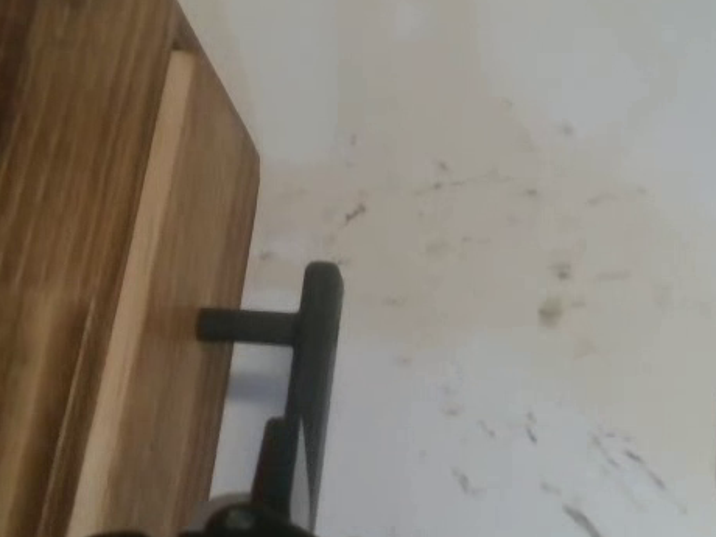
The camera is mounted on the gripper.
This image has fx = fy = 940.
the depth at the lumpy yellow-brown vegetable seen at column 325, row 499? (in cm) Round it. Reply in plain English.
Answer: I don't see a lumpy yellow-brown vegetable.
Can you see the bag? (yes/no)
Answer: No
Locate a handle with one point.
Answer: column 315, row 357
